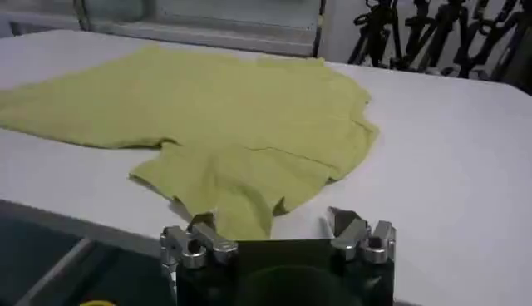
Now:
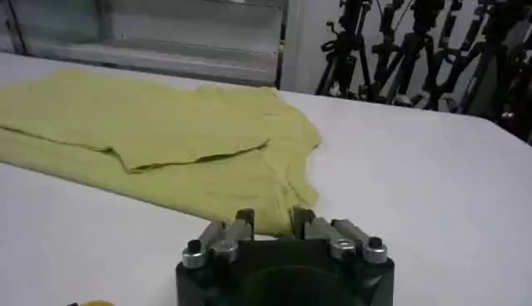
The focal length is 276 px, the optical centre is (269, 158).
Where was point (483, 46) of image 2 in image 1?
[519, 17]
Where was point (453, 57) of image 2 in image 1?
[488, 28]
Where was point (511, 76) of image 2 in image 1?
out of view
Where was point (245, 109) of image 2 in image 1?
[302, 76]
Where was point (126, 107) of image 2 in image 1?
[210, 74]
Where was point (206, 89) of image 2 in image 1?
[265, 60]
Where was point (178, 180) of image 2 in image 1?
[273, 123]
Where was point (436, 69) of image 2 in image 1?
[469, 41]
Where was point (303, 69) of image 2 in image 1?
[335, 43]
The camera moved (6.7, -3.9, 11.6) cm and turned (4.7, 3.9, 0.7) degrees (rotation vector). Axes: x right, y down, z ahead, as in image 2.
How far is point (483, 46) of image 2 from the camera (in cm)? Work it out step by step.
Same point in image 1: (519, 17)
Lens distortion: small
Without the rotation = (519, 17) rotated by (-4.7, -3.9, -0.7) degrees = (477, 49)
Parallax in x = 477 - 483 = -6 px, too small to triangulate
Estimated depth ≈ 103.0 cm
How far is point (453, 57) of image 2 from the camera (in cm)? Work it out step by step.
Same point in image 1: (488, 28)
Lens distortion: small
Without the rotation = (488, 28) rotated by (-4.7, -3.9, -0.7) degrees = (451, 58)
Parallax in x = 451 - 453 = -2 px, too small to triangulate
Estimated depth ≈ 119.1 cm
